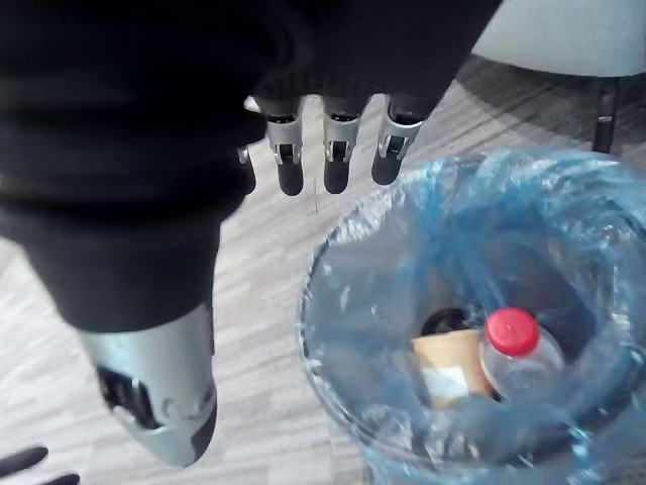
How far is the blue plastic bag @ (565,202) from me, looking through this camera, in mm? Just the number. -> 195
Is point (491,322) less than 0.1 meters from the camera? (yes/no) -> No.
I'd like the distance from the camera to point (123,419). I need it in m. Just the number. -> 0.092
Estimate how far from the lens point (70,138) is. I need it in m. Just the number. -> 0.039
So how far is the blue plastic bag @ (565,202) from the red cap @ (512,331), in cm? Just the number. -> 10.5
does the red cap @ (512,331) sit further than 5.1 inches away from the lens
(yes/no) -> Yes.
